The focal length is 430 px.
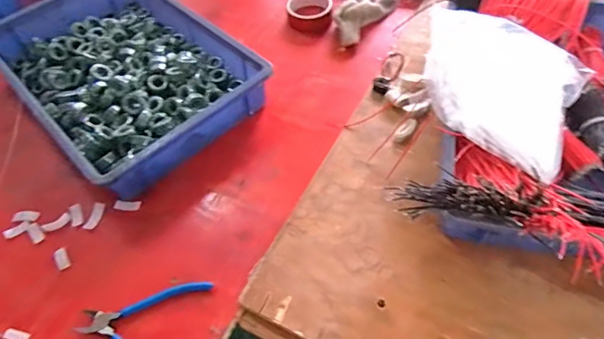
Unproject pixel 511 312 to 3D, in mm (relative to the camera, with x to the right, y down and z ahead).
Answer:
(237, 162, 483)

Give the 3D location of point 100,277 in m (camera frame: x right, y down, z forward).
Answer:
(-0.245, 0.132, 0.550)

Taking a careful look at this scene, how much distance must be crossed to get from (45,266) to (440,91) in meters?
0.541

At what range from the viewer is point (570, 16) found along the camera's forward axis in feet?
2.015

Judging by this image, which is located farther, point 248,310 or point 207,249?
point 207,249

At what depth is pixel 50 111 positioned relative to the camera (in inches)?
25.27

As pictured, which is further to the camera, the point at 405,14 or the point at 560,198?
the point at 405,14

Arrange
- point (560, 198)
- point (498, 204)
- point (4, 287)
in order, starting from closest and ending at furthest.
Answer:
point (498, 204)
point (560, 198)
point (4, 287)

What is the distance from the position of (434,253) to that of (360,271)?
0.094 metres

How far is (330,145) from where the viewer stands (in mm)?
626

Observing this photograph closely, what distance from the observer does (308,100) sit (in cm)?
68.6

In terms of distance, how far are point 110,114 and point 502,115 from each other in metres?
0.538

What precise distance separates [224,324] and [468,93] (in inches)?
16.18

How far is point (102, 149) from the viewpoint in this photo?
0.609 meters

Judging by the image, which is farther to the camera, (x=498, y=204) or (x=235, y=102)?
(x=235, y=102)

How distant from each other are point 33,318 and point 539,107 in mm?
671

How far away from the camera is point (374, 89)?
680 mm

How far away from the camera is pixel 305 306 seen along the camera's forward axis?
50.2 centimetres

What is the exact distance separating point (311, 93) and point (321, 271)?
302mm

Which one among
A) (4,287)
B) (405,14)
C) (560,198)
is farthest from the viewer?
(405,14)

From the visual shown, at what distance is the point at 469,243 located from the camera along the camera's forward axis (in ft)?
1.747

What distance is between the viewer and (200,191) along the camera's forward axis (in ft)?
2.012

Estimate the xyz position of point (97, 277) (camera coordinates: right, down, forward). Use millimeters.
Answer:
(-250, 132, 552)
